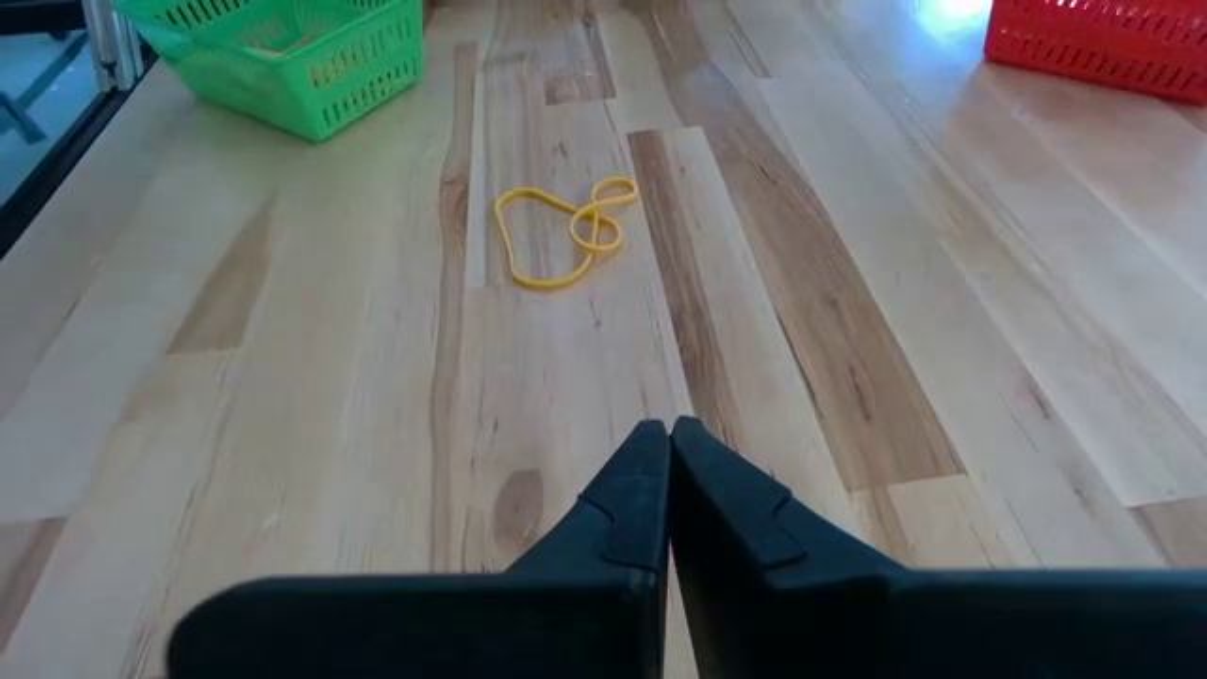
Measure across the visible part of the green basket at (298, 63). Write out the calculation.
True span ≈ 14.7 cm
Opposite edges: (176, 70), (421, 70)
Apparent span = 421 − 176 = 245 px
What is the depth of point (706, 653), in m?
0.077
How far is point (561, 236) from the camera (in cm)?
29.4
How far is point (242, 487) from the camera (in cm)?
21.3
